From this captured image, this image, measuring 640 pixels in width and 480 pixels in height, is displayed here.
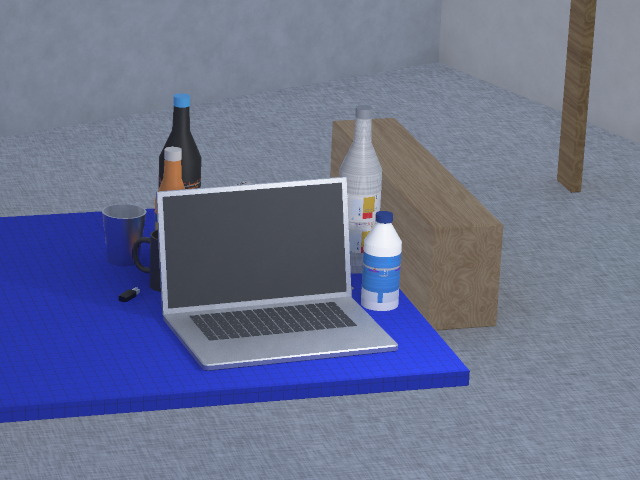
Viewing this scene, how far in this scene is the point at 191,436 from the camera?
5.785 m

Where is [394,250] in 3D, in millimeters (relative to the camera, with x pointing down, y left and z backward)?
(18, -128, -4475)

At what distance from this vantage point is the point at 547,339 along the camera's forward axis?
6.408 meters

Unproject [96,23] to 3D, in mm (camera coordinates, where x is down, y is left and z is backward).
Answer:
(-650, 671, -7790)

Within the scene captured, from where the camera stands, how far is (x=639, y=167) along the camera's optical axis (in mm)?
7698

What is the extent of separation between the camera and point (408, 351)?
14.244 feet

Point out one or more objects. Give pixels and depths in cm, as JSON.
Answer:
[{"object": "cup", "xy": [122, 231], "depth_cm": 462.3}]

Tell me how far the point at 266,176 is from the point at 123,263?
284.0cm

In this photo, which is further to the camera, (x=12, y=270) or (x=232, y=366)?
(x=12, y=270)

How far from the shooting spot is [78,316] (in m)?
4.424

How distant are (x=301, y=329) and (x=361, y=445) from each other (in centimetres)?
143.9

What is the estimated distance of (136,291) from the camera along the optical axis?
4.520m

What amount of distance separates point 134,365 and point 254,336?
225 mm

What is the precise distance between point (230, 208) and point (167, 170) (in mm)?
179

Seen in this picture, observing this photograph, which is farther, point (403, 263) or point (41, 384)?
point (403, 263)

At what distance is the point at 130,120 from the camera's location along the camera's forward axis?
311.60 inches

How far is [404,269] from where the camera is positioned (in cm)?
657.1

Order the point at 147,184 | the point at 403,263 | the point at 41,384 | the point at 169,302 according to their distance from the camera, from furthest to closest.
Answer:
the point at 147,184
the point at 403,263
the point at 169,302
the point at 41,384
